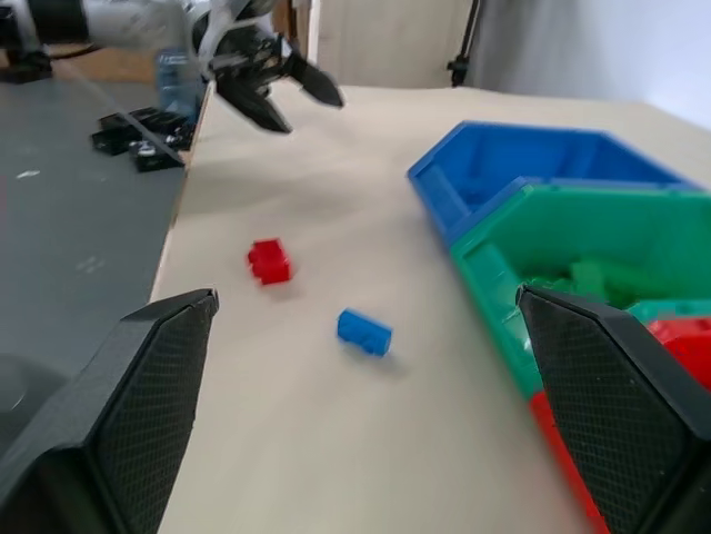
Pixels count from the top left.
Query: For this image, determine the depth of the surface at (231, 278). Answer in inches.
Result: Approximately 11.4 inches.
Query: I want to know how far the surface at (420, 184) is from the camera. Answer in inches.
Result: That's 14.3 inches.
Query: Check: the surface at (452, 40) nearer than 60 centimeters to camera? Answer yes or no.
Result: No
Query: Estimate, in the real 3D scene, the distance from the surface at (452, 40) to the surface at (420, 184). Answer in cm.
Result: That's roughly 91.4 centimeters.
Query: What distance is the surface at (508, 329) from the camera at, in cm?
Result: I'd say 22.8 centimeters.
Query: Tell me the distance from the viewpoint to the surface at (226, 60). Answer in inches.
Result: Roughly 14.0 inches.
